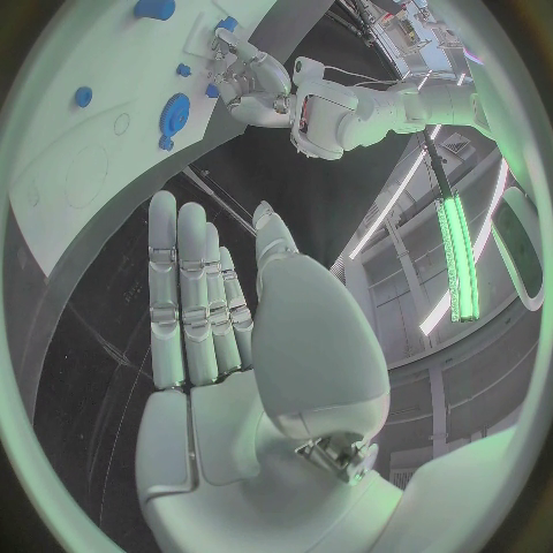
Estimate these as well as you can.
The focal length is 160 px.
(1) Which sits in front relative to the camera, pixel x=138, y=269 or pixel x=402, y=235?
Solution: pixel x=138, y=269
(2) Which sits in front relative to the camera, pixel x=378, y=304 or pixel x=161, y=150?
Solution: pixel x=161, y=150
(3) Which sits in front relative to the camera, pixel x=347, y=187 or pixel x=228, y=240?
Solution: pixel x=228, y=240
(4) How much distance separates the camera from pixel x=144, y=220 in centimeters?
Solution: 60.5
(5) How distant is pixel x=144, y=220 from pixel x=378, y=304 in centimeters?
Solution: 320.3
